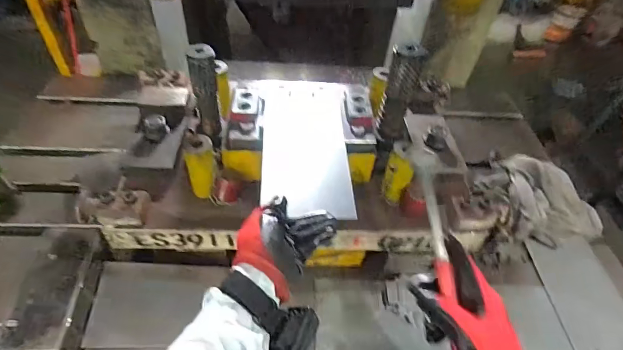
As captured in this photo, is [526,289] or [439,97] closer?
[526,289]

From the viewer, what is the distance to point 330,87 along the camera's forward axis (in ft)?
2.17

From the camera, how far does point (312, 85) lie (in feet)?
2.19

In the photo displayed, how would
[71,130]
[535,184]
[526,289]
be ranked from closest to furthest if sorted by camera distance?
[526,289]
[535,184]
[71,130]

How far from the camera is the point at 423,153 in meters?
0.44

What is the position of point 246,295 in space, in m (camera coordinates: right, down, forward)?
(-0.061, 0.112, 0.343)

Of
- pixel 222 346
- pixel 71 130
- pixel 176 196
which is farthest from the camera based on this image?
pixel 71 130

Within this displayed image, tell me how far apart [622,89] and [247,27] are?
7.606 ft

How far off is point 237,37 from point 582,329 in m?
2.29

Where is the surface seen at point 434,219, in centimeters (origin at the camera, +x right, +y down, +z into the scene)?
(13.1, 4.8, 39.6)

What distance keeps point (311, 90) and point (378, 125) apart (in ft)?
0.43

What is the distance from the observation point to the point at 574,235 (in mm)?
722

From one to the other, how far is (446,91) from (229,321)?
679mm

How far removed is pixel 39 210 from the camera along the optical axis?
72.3 centimetres

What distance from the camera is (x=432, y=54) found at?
1.03 m

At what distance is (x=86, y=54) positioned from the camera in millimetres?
1180

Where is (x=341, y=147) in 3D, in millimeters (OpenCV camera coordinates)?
(44, -41, 557)

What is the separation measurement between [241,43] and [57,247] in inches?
83.44

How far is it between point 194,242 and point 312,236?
21.9 cm

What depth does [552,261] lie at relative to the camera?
0.69 meters

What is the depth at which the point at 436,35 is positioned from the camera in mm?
972

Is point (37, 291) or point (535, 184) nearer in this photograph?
point (37, 291)

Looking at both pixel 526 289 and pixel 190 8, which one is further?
pixel 190 8
